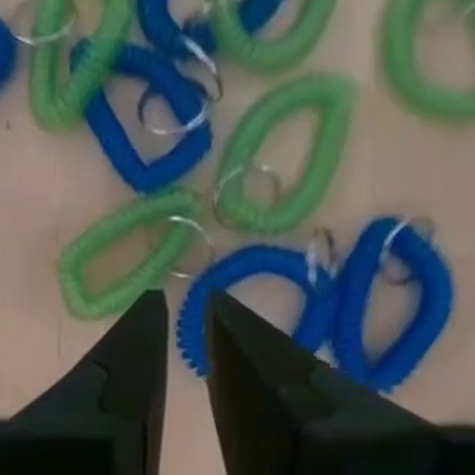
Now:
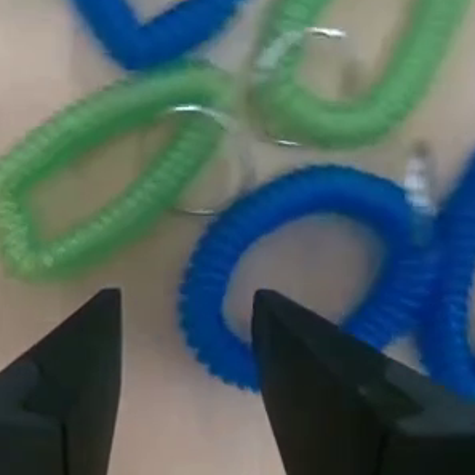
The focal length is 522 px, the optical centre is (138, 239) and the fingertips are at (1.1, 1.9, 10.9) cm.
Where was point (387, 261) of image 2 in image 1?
[308, 304]
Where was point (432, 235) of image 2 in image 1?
[333, 287]
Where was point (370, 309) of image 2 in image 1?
[298, 336]
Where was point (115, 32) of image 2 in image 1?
[131, 172]
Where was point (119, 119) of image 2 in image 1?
[134, 223]
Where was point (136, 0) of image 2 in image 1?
[143, 154]
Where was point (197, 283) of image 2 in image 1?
[188, 319]
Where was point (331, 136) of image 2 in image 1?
[264, 229]
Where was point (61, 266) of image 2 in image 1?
[104, 312]
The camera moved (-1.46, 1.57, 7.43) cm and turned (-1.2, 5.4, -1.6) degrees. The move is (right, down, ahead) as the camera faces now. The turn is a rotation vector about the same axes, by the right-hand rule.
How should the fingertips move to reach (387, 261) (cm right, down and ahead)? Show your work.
In image 1: (308, 304)
Lens distortion: small
With the camera's turn undone = (308, 304) rotated by (1.2, -5.4, 1.6) degrees = (253, 295)
Parallax in x = 253 - 387 = -134 px
Pixels from centre = 253 - 138 = 115 px
Depth = (focal length * move right - pixels from centre * move ahead) / parallax = (522 * (-1.46) - 115 * 7.43) / (-134) = (-762.12 - 854.45) / (-134) = -1616.57 / (-134) = 12.1 cm
Right of the camera = (x - centre x) * depth / focal length = (387 - 138) * 12.1 / 522 = 5.8 cm
Down from the camera = (y - centre y) * depth / focal length = (261 - 239) * 12.1 / 522 = 0.5 cm
From the fingertips = (right, down, depth) - fingertips = (5.8, 0.5, 12.1) - (1.1, 1.9, 10.9) = (4.7, -1.4, 1.2) cm
Between the fingers? no
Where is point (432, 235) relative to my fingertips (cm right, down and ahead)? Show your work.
In image 1: (333, 287)
Lens distortion: small
With the camera's turn undone = (333, 287) rotated by (1.2, -5.4, 1.6) degrees = (277, 279)
Parallax in x = 277 - 432 = -155 px
Pixels from centre = 277 - 138 = 139 px
Depth = (focal length * move right - pixels from centre * move ahead) / parallax = (522 * (-1.46) - 139 * 7.43) / (-155) = (-762.12 - 1032.77) / (-155) = -1794.89 / (-155) = 11.6 cm
Right of the camera = (x - centre x) * depth / focal length = (432 - 138) * 11.6 / 522 = 6.5 cm
Down from the camera = (y - centre y) * depth / focal length = (235 - 239) * 11.6 / 522 = -0.1 cm
From the fingertips = (right, down, depth) - fingertips = (6.5, -0.1, 11.6) - (1.1, 1.9, 10.9) = (5.4, -2.0, 0.7) cm
Between the fingers? no
